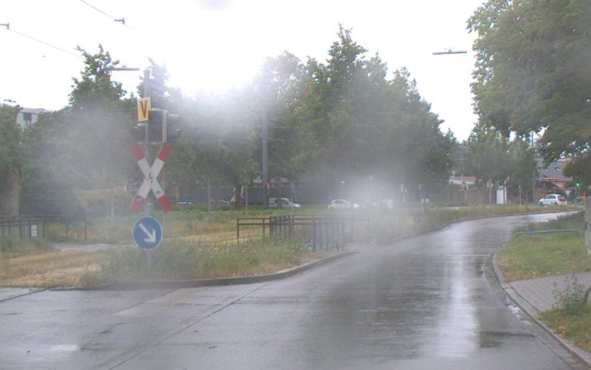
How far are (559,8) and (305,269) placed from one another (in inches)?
914

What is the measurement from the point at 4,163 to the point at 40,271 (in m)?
33.2

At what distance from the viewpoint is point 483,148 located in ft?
245

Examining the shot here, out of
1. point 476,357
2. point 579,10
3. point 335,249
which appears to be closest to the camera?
point 476,357

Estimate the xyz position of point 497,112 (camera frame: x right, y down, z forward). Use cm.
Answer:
(1119, -387, 5319)

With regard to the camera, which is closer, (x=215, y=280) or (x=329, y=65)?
(x=215, y=280)

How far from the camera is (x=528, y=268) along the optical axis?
65.5ft

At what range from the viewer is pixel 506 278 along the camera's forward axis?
59.6ft

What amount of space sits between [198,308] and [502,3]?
4477 cm

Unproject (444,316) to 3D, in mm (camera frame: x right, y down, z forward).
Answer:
(1983, 1667, 12782)

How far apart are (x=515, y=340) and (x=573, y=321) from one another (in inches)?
38.2

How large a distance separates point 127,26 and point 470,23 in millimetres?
45258

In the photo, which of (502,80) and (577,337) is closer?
(577,337)

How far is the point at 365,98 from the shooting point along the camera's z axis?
120ft

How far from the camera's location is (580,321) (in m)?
11.0

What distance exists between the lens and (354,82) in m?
36.6

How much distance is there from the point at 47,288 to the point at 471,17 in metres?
47.8

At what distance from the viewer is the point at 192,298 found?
1825 cm

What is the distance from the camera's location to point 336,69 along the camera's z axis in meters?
36.9

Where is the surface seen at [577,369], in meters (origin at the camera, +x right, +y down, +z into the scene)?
(2.61, 1.62, 8.78)

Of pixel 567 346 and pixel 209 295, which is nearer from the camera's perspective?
pixel 567 346

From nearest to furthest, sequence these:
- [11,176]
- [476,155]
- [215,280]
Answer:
[215,280] < [11,176] < [476,155]

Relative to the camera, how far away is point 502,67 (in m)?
56.7
